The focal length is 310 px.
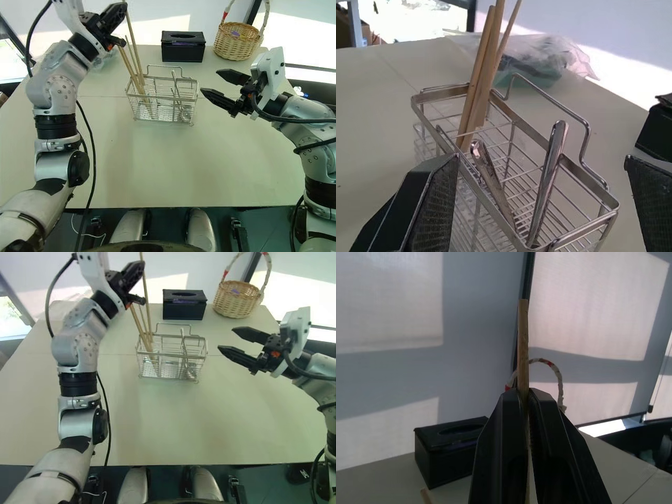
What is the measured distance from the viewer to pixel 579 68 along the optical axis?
76.0 centimetres

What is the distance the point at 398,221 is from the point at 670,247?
0.065 m

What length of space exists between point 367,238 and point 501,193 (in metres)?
0.182

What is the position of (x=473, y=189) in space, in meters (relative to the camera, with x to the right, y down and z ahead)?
(-0.022, 0.047, 0.224)

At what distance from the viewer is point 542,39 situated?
77.0cm

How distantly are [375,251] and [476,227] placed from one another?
7.64 inches

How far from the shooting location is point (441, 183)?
0.083 metres

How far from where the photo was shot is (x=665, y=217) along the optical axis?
7.8cm

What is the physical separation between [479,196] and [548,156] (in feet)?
0.196

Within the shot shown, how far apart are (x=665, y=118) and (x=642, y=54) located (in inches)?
15.04

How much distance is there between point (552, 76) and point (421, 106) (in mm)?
457

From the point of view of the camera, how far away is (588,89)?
0.735 m

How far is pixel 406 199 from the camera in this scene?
0.069m

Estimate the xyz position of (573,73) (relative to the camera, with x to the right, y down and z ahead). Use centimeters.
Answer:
(16.9, -12.7, 77.3)

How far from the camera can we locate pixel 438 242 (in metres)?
0.075

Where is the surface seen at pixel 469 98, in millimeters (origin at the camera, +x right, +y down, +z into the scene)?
(-34, -27, 307)

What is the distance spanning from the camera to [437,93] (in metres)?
0.300

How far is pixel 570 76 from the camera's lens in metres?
0.789
